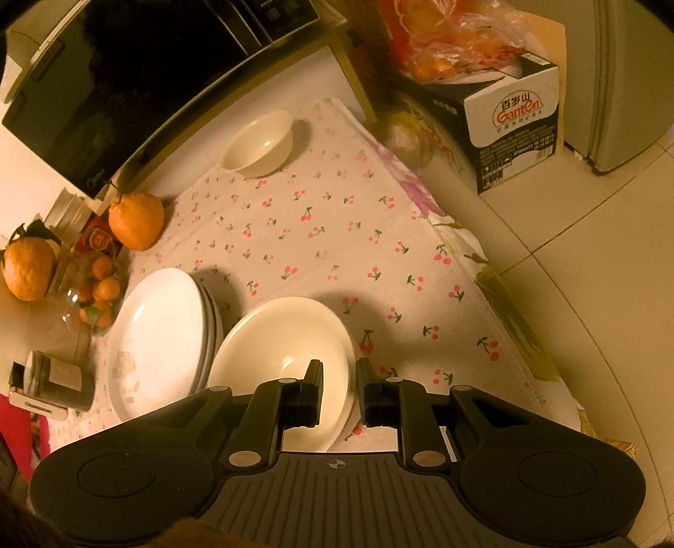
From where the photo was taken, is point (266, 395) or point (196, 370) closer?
point (266, 395)

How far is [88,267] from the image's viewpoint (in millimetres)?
382

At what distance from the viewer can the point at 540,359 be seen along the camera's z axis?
0.562 feet

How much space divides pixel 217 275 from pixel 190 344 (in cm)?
8.8

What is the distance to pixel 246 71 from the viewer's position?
1.275 ft

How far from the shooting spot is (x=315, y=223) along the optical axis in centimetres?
30.5

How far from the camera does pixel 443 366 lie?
0.648 ft

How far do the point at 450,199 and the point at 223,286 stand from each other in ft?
1.672

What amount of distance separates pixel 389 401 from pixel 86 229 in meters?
0.554

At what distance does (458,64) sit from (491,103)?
0.295ft

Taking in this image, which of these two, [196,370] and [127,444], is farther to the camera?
[196,370]

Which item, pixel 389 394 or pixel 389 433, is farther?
pixel 389 433

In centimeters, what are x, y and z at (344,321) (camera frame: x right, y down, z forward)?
(0.5, 2.3, 24.4)

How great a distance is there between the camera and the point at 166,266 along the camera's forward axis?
0.396 m

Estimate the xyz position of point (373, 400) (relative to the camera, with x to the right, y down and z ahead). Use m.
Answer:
(0.011, 0.035, 0.095)

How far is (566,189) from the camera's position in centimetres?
51.0

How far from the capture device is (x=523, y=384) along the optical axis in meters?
0.168

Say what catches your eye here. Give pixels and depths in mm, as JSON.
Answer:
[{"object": "box", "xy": [516, 113], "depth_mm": 436}]
